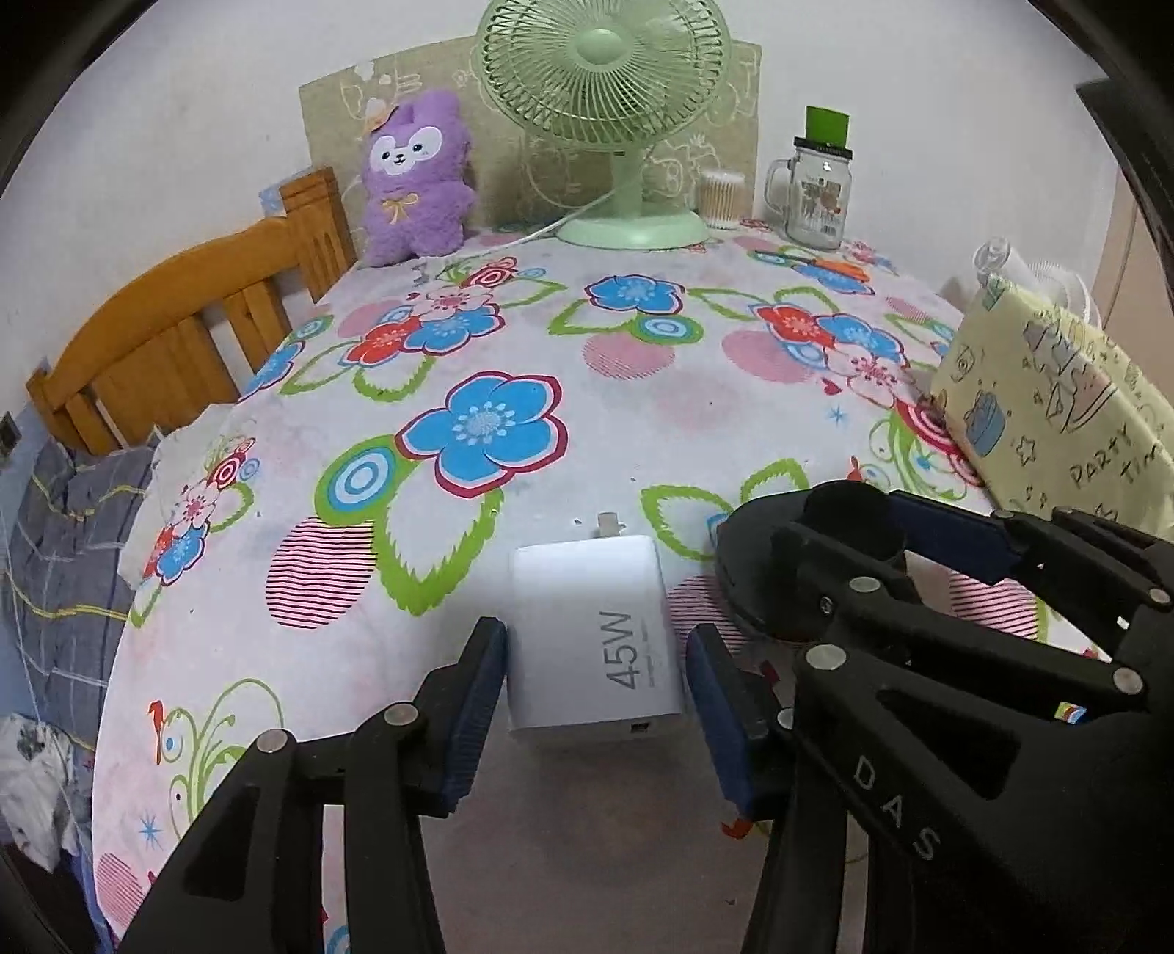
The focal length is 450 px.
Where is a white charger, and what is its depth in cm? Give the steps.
Pixel: (593, 643)
Edge pixels: (509, 638), (669, 619)
Size in the image = √((669 − 509)² + (638 − 619)²) = 161 px
True size ≈ 4.1 cm
Distance = focal length × true size ÷ size in the image = 450 × 4.1 ÷ 161 = 11.5 cm
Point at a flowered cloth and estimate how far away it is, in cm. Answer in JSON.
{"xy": [462, 415], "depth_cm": 22.3}
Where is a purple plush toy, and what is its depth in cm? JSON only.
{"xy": [413, 164], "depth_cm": 35.2}
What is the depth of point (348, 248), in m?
0.463
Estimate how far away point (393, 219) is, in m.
0.384
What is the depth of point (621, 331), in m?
0.273
